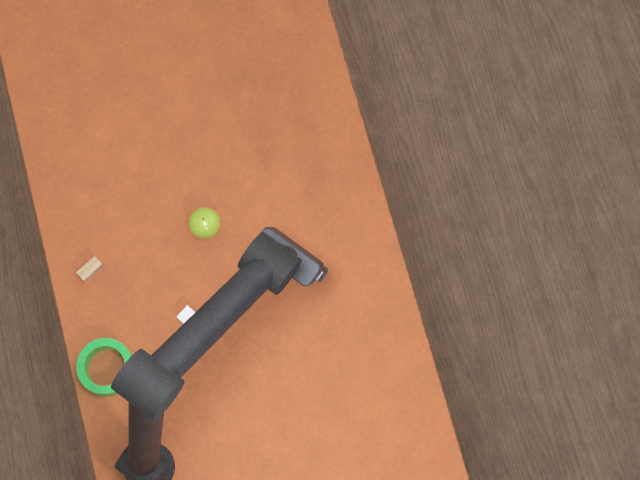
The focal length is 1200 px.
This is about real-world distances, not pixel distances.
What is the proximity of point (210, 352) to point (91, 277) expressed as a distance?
27.7cm

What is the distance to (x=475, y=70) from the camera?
3270 millimetres

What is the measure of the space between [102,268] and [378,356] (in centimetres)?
56.8

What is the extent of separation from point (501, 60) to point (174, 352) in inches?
71.34

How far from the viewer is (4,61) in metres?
2.46

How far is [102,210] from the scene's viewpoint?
2.40 meters

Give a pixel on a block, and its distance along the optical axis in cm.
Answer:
(90, 269), 234.0 cm

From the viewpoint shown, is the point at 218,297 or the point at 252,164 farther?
the point at 252,164

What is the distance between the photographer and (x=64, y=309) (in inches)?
92.40

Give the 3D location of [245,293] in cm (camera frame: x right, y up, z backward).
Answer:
(-11.5, -8.2, -185.4)

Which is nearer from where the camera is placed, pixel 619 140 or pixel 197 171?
pixel 197 171

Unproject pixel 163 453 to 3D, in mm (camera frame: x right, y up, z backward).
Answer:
(-293, -399, -2251)

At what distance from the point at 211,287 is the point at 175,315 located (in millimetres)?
89

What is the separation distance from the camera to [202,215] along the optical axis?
2338 millimetres

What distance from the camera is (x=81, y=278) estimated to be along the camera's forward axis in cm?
233.5

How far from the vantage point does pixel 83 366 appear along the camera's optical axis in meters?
2.27

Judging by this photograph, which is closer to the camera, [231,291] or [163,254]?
[231,291]

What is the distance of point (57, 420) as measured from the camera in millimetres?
3031
